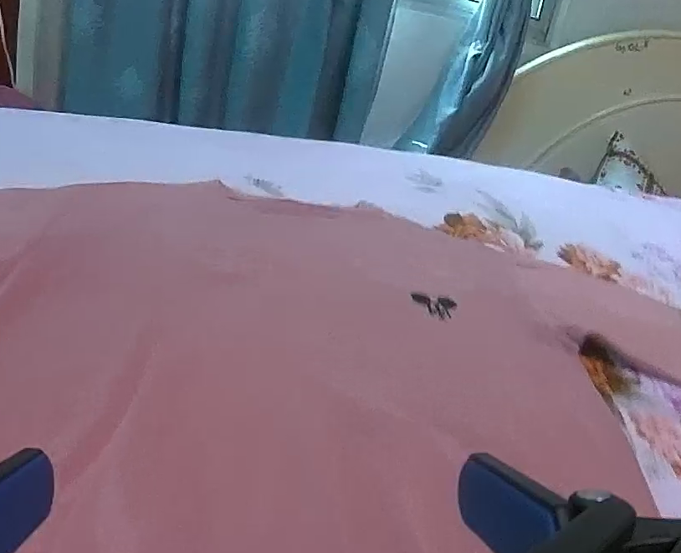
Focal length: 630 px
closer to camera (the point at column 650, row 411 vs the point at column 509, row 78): The point at column 650, row 411
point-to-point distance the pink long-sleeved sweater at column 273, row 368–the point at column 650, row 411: 330 millimeters
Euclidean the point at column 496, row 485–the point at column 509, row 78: 1649 millimeters
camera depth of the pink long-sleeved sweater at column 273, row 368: 428 millimeters
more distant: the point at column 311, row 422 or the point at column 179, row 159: The point at column 179, row 159
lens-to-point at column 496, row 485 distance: 120 millimeters
